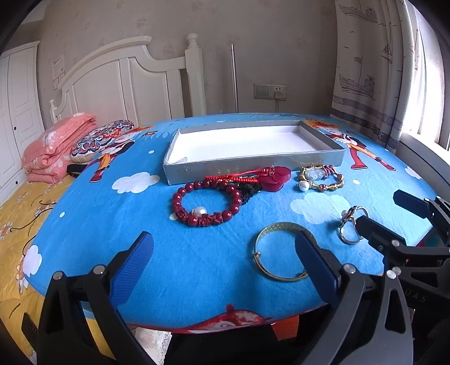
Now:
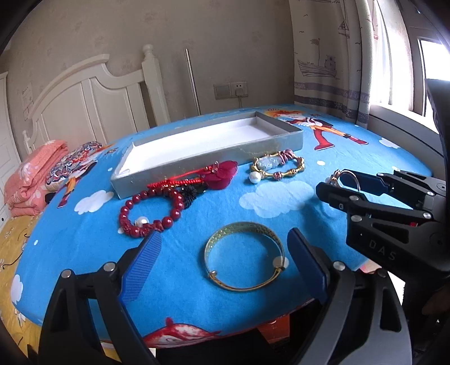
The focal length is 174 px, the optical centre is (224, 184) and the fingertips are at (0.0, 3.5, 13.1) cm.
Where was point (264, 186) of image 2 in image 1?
[311, 195]
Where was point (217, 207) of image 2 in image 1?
[271, 207]
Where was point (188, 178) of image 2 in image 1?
[246, 176]
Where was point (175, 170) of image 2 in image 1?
[230, 166]
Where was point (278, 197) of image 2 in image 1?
[322, 207]
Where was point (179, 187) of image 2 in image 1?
[235, 184]
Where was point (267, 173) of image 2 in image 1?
[314, 184]
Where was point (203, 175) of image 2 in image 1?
[260, 176]
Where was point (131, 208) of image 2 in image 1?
[183, 196]
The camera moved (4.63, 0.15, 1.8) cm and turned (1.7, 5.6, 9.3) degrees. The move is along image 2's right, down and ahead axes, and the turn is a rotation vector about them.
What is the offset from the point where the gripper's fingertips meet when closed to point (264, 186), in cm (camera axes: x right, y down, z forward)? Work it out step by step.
Same point in image 1: (311, 195)
Lens distortion: too large to triangulate
Depth by eye: about 19.7 cm
Right of the camera: about 4.7 cm
Down from the camera: about 0.2 cm
Offset = (right, down, depth) - fingertips = (4.7, 0.2, 19.7) - (0.0, 3.5, 13.1) = (4.7, -3.3, 6.6) cm
Is that point where the fingertips would close? no
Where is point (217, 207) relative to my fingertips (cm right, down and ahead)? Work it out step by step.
Same point in image 1: (271, 207)
Lens distortion: small
With the camera's turn undone = (271, 207) rotated by (-1.7, -5.6, -9.3) degrees = (257, 205)
Disparity in x = 257 - 217 = 40 px
Pixels from centre = 257 - 224 = 33 px
Depth = (focal length * move right - pixels from centre * move ahead) / disparity = (174 * 4.63 - 33 * 1.8) / 40 = (805.62 - 59.4) / 40 = 746.22 / 40 = 18.7 cm
Right of the camera = (x - centre x) * depth / focal length = (217 - 224) * 18.7 / 174 = -0.8 cm
Down from the camera = (y - centre y) * depth / focal length = (207 - 184) * 18.7 / 174 = 2.5 cm
Offset = (right, down, depth) - fingertips = (-0.8, 2.5, 18.7) - (0.0, 3.5, 13.1) = (-0.8, -1.0, 5.6) cm
Is that point where the fingertips would close? no
